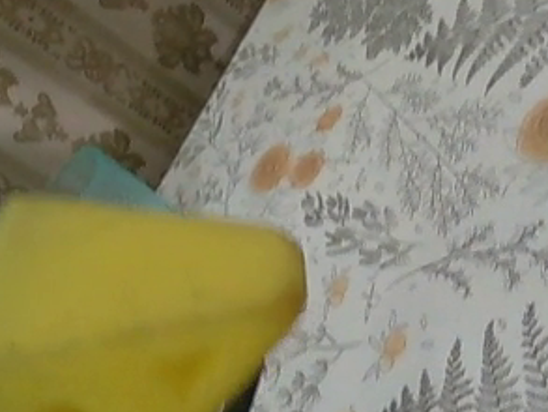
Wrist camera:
Given pixel x=68, y=14 and pixel x=483, y=390, return the one farther from the camera.
[1] pixel x=68, y=14 [2] pixel x=483, y=390
[1] pixel x=68, y=14
dist pixel x=68, y=14 to pixel x=83, y=109?
[1] 13.5 cm [2] 8.3 cm
[2] 8.3 cm
What distance is pixel x=500, y=205 from the camera at?
[1] 34.7 cm [2] 17.4 cm [3] 8.8 cm [4] 69.0 cm
[1] 34.7 cm
What distance separates pixel x=434, y=353 from the camera?
[1] 90.2 cm [2] 54.7 cm [3] 33.2 cm
[3] 33.2 cm
Please report the distance between the lens and pixel x=96, y=324.
[1] 15.4 cm [2] 7.1 cm [3] 3.2 cm
[2] 7.1 cm
Quick check: how far is pixel x=96, y=324 from pixel x=500, y=205?
[1] 263.8 cm [2] 128.4 cm [3] 62.5 cm [4] 30.4 cm
[4] 30.4 cm
Pixel x=62, y=70 is how far from the camera?
[1] 41.3 cm [2] 64.9 cm
[2] 64.9 cm
